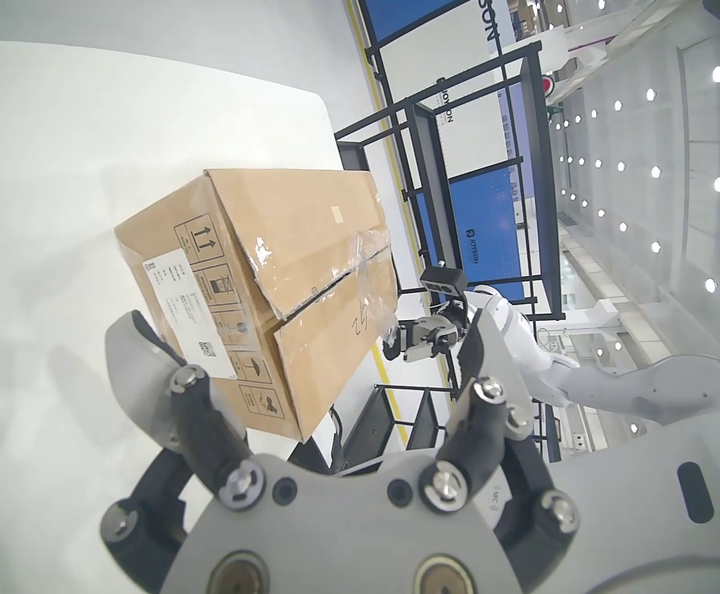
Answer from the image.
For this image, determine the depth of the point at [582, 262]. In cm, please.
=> It's 424.3 cm away.
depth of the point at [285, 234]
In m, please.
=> Roughly 0.233 m from the viewpoint.
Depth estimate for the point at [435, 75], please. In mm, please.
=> That's 2362 mm.
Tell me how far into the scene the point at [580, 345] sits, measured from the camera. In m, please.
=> Approximately 4.004 m.
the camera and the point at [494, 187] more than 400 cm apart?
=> No.
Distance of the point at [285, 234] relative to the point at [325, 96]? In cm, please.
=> Somewhere around 211.2 cm.
